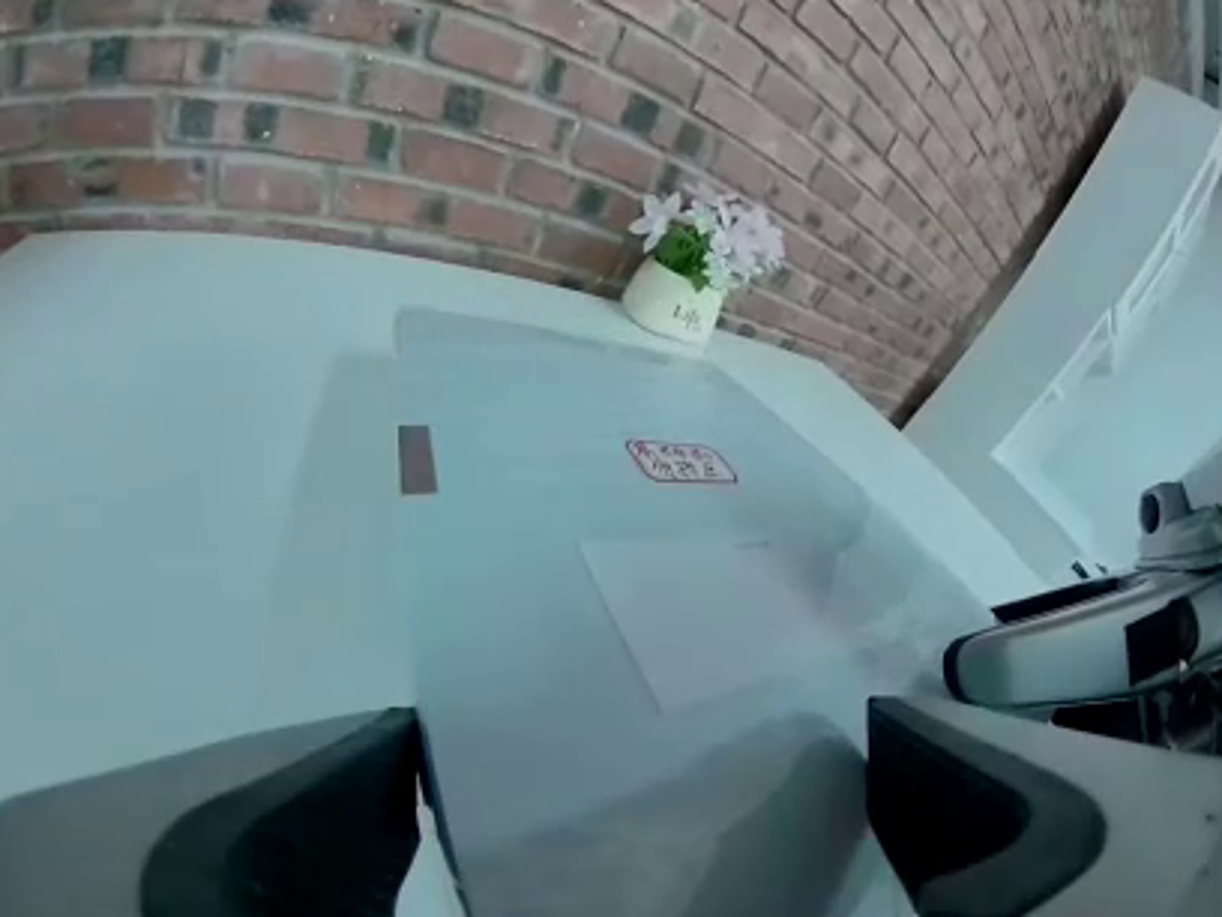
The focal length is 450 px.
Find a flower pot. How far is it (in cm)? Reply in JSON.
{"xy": [663, 298], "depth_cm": 51.6}
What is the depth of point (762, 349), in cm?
72.2
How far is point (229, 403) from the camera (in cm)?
20.1
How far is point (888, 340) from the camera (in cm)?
97.5
